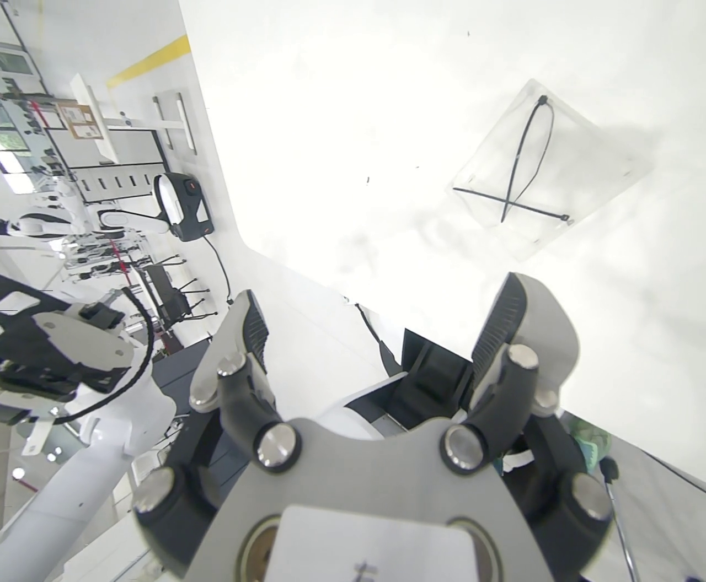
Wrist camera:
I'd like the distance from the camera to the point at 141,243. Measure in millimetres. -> 4149
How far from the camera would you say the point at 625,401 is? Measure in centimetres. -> 22.4
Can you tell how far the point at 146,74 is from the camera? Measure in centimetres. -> 230.6
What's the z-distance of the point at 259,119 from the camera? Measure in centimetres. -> 42.7
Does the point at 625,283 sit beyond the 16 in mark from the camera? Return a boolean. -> false
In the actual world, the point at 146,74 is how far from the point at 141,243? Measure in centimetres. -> 291.1
